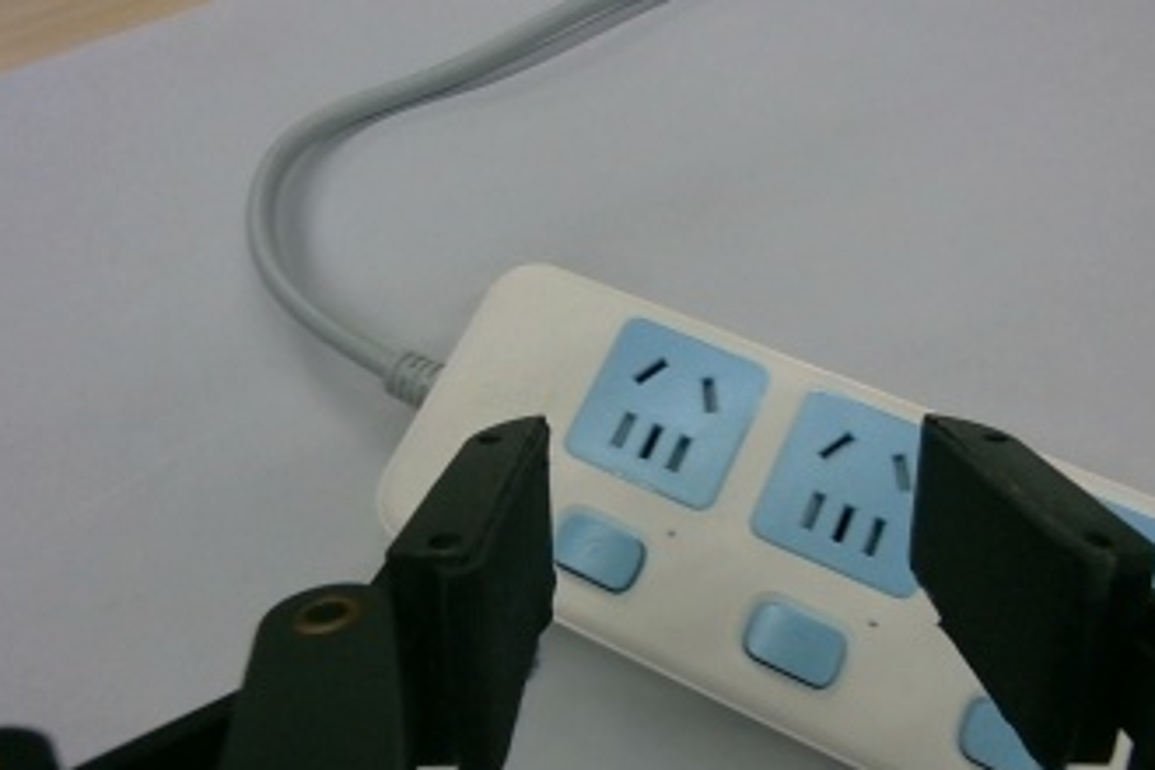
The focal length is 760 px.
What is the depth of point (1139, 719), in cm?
7.0
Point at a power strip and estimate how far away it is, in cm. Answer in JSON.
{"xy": [729, 456], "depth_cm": 15.7}
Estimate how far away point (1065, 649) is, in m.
0.07
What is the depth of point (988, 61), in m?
0.24
